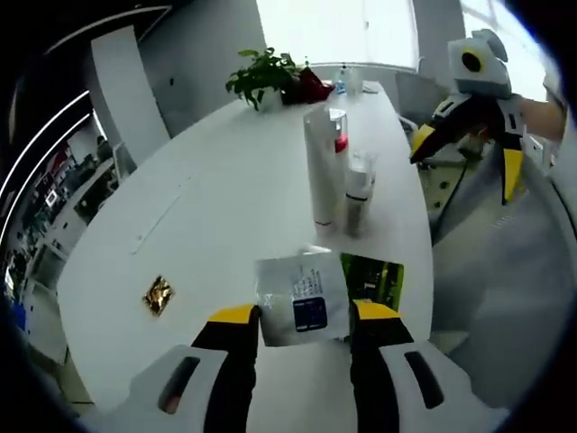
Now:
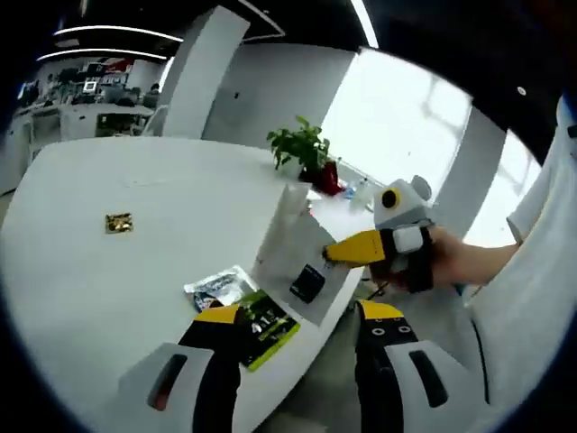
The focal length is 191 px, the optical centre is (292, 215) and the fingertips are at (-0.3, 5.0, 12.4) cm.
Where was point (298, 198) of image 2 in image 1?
[321, 124]
